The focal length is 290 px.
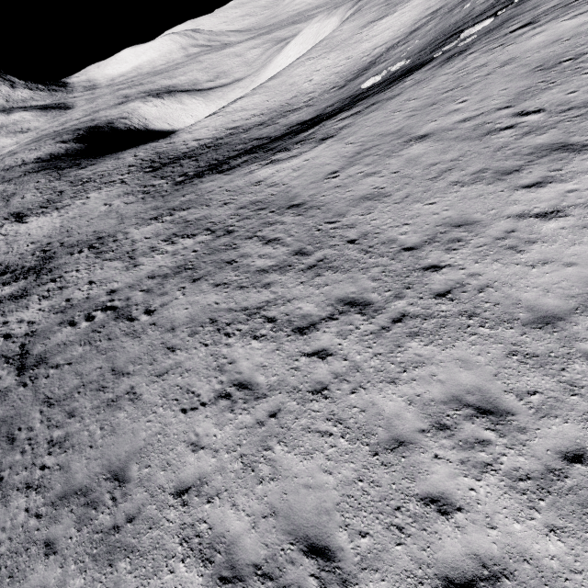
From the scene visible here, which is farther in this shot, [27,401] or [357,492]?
[27,401]

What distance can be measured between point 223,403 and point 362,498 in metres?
4.37

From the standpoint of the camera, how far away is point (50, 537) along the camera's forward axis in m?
7.45

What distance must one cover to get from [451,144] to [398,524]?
1342cm

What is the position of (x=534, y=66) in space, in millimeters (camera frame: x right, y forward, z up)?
(10681, 13070, 10109)

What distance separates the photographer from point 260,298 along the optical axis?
1104 centimetres

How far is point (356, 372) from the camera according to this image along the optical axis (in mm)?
7484

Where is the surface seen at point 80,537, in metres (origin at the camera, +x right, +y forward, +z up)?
(-5.22, 7.18, -5.96)

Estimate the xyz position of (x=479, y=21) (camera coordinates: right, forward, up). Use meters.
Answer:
(14.53, 23.08, 21.38)

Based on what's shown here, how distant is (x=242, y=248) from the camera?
14.3 metres

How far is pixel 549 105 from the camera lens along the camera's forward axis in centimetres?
1098

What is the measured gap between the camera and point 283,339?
918 cm

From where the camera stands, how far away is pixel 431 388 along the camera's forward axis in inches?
256

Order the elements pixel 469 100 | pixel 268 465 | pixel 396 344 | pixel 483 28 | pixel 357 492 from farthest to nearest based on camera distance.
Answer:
pixel 483 28, pixel 469 100, pixel 396 344, pixel 268 465, pixel 357 492

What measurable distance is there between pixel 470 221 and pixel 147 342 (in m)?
12.4

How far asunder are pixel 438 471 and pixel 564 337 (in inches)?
150

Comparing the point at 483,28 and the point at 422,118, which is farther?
the point at 483,28

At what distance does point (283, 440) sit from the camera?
7004 millimetres

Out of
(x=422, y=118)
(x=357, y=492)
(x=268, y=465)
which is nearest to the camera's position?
(x=357, y=492)

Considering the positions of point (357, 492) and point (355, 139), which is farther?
point (355, 139)

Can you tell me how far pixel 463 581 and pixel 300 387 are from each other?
178 inches

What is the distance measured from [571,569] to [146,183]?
134 feet

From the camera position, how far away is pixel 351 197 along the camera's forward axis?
13.2 meters
